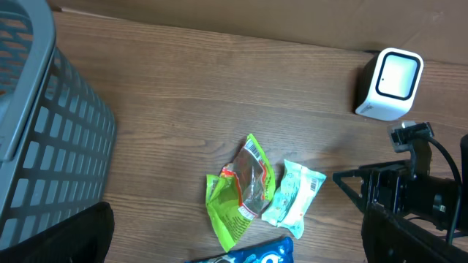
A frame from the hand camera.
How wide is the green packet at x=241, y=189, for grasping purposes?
102 mm.

